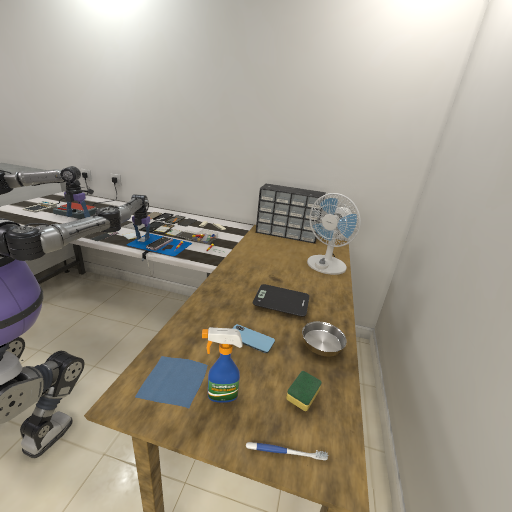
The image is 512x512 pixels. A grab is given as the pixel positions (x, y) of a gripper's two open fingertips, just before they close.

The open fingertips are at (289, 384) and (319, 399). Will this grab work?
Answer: Yes

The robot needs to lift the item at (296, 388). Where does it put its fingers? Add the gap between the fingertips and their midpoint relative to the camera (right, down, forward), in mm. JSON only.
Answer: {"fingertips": [[290, 383], [317, 401]], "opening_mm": 86, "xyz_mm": [135, 383, 800]}

